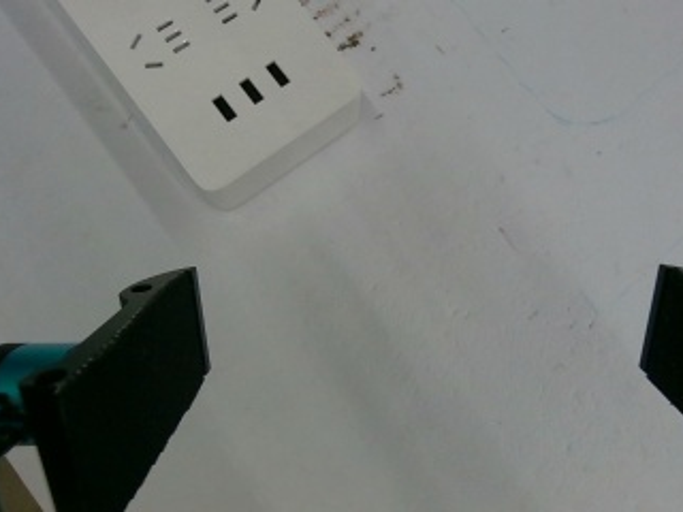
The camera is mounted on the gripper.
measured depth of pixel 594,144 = 9.3 inches
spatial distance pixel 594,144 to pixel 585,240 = 2.1 inches
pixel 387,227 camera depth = 8.8 inches
